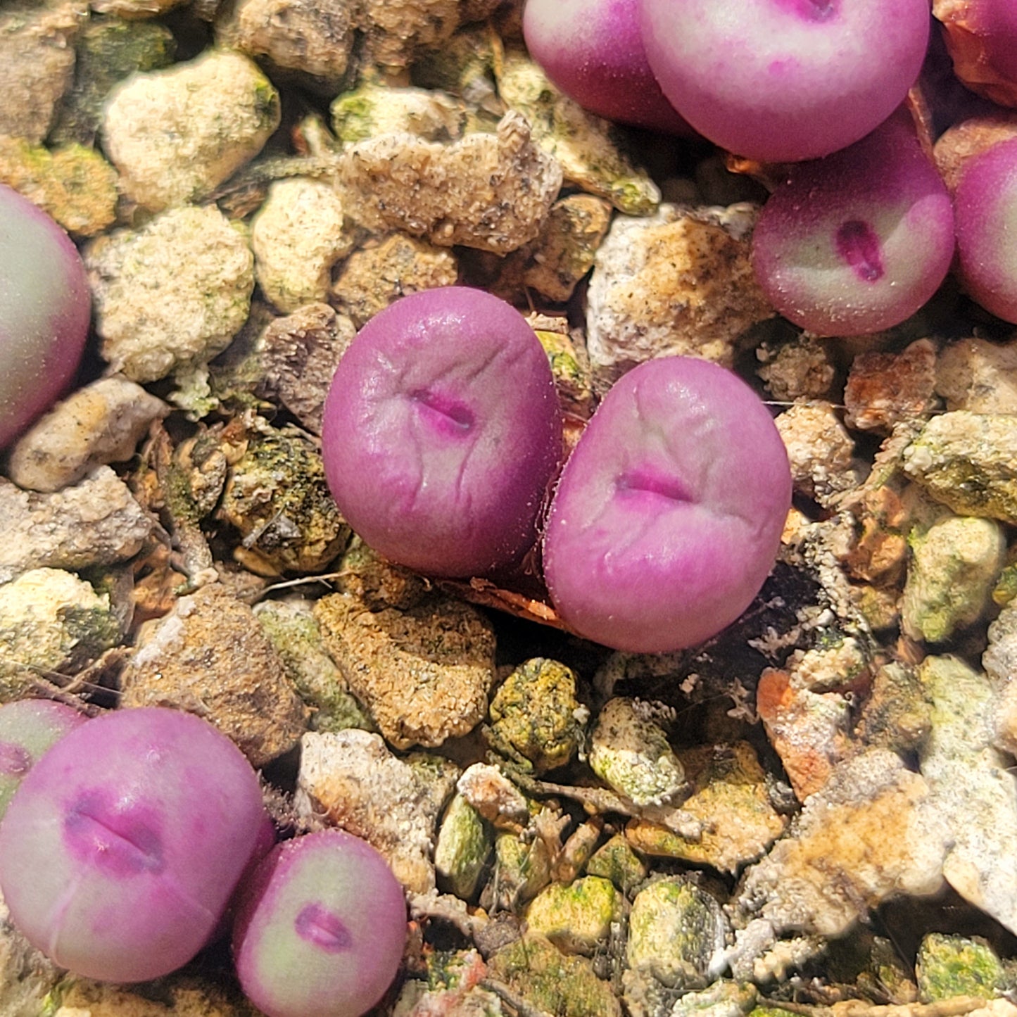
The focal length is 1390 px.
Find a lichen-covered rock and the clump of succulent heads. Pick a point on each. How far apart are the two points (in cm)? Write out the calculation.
Lichen-covered rock: at (842, 858), depth ≈ 7.1 cm
Clump of succulent heads: at (611, 498), depth ≈ 7.0 cm
Offset in the image plane ≈ 2.2 cm
Depth offset = 7.1 - 7.0 = 0.1 cm
Straight-line distance = sqrt(offset in the image plane^2 + depth offset^2) = sqrt(2.2^2 + 0.1^2) = 2.2 cm
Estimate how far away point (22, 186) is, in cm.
7.7
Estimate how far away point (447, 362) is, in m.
0.072
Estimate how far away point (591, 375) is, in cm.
8.1
